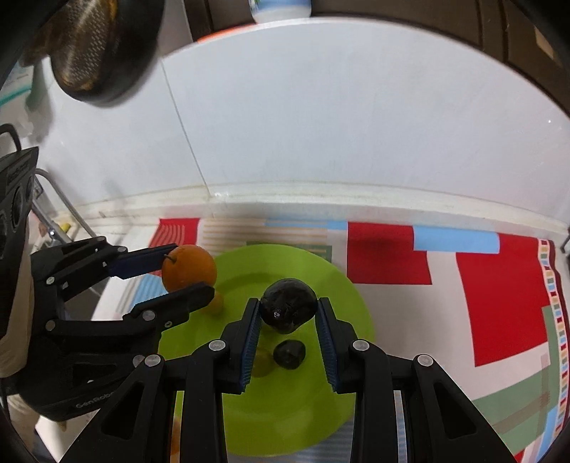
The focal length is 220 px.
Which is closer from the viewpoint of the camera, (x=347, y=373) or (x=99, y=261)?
(x=347, y=373)

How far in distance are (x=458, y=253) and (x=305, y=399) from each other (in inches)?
9.88

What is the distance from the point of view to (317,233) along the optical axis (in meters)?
0.262

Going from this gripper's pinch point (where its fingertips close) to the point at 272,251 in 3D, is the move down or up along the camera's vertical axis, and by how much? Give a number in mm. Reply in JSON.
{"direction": "up", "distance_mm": 29}

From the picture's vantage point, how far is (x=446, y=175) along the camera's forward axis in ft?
0.653

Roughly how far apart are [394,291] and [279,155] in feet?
0.638

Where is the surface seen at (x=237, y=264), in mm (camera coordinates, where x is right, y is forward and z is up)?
(-57, 241, -22)

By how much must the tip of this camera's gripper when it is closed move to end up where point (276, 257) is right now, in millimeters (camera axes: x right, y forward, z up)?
(-14, 110, 23)

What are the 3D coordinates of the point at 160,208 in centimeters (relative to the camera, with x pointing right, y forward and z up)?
(-20.4, 30.7, 5.9)

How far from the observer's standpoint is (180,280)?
0.427 feet

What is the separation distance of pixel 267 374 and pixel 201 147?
254 mm

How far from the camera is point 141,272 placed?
133mm

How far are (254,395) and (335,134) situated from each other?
10.21 inches

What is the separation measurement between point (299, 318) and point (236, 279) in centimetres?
14.3

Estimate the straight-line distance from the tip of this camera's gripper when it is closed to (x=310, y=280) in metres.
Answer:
0.094

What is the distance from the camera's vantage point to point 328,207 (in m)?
0.256

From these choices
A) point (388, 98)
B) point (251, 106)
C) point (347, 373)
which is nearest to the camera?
point (347, 373)

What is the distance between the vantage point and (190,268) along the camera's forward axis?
133 millimetres

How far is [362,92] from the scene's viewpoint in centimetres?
15.6

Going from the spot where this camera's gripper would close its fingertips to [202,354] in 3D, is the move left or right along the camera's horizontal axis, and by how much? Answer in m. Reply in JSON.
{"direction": "left", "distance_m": 0.032}

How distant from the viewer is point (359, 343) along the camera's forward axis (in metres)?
0.074

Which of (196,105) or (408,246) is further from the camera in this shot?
(408,246)

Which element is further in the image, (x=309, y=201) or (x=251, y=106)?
(x=309, y=201)

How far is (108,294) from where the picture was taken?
0.839ft

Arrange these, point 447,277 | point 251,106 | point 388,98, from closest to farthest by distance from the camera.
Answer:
point 388,98 → point 251,106 → point 447,277

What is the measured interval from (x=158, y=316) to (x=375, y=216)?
9.55 inches

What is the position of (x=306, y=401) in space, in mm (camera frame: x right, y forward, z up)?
(16, 151, -132)
